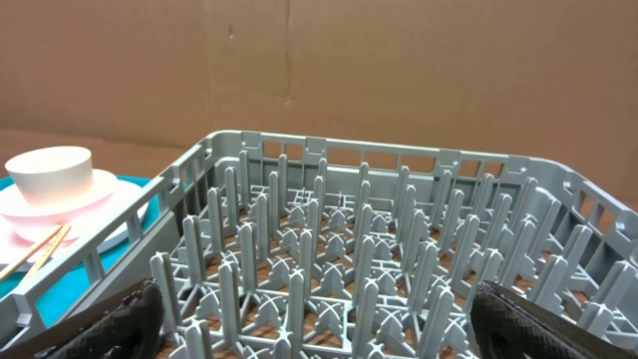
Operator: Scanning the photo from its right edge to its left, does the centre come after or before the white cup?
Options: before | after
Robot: before
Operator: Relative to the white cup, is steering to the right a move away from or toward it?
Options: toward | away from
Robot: away from
